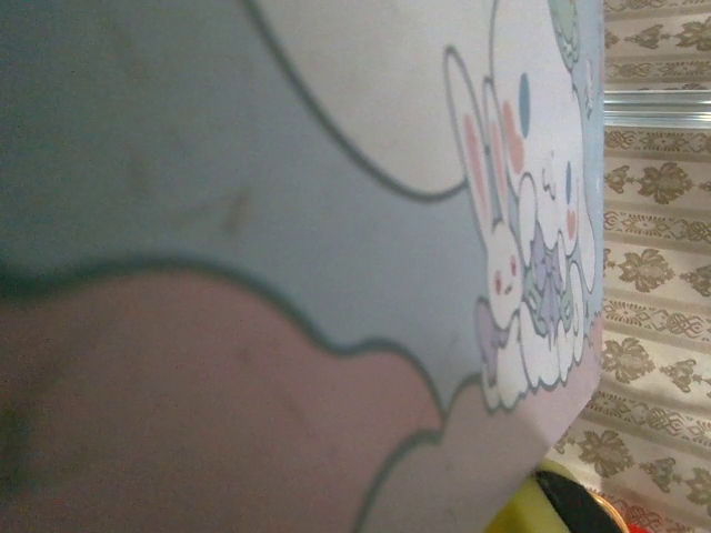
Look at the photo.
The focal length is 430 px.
<question>the point at 666,242 further than 30 cm from cam</question>
<answer>yep</answer>
<question>the point at 673,433 further than 100 cm from cam</question>
<answer>nope</answer>
<question>the point at 642,508 further than 100 cm from cam</question>
<answer>nope</answer>
<question>the point at 654,80 further than 100 cm from cam</question>
<answer>nope</answer>
<question>the point at 618,208 further than 120 cm from cam</question>
<answer>nope</answer>
